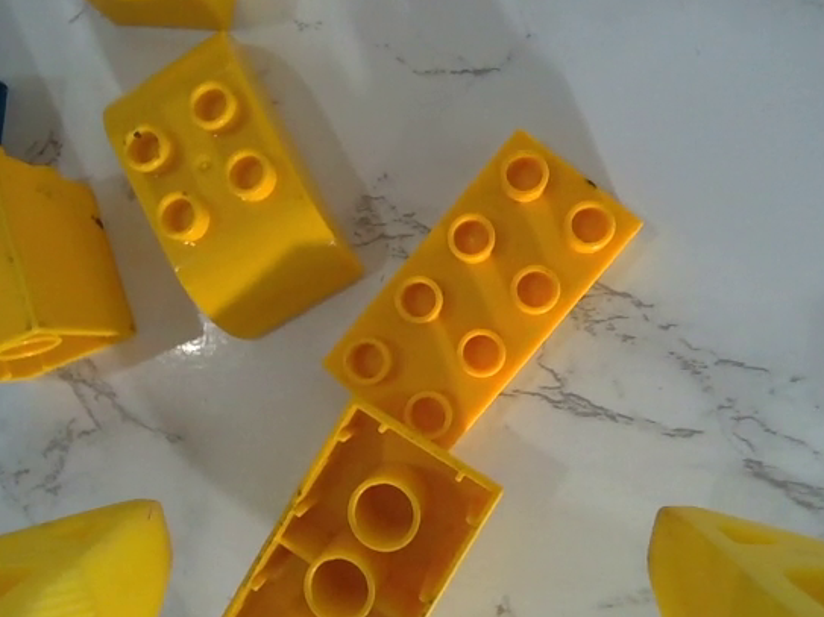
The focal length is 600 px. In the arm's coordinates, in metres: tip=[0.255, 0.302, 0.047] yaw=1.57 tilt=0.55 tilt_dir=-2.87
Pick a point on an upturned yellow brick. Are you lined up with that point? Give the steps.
Upturned yellow brick: pixel (354, 546)
Going straight down, the gripper lands at: (423, 515)
Gap right in the picture ≈ -0.013 m
Gap up in the picture ≈ -0.006 m
Picture right, in the arm's axes = (cos(yaw), sin(yaw)) = (cos(1.57), sin(1.57)) = (0.001, 1.000)
Picture up, in the arm's axes = (-sin(yaw), cos(yaw)) = (-1.000, 0.001)
Move = gap right · picture right + gap up · picture up = -0.013 · (0.001, 1.000) + (-0.006) · (-1.000, 0.001) = (0.006, -0.013) m
Goal = tip + move = (0.255, 0.302) + (0.006, -0.013) = (0.261, 0.289) m
Length of the move = √(0.006² + (-0.013)²) = 0.014 m
Lined up (within 0.02 m)? 0.014 < 0.02, so yes
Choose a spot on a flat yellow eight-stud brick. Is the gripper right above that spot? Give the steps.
Flat yellow eight-stud brick: pixel (483, 303)
Going straight down, the gripper lands at: (423, 515)
Gap right in the picture ≈ 0.011 m
Gap up in the picture ≈ 0.039 m
Picture right, in the arm's axes = (cos(yaw), sin(yaw)) = (cos(1.57), sin(1.57)) = (0.001, 1.000)
Picture up, in the arm's axes = (-sin(yaw), cos(yaw)) = (-1.000, 0.001)
Move = gap right · picture right + gap up · picture up = 0.011 · (0.001, 1.000) + 0.039 · (-1.000, 0.001) = (-0.039, 0.011) m
Goal = tip + move = (0.255, 0.302) + (-0.039, 0.011) = (0.216, 0.313) m
Length of the move = √((-0.039)² + 0.011²) = 0.041 m
Lined up (within 0.02 m)? 0.041 ≥ 0.02, so no
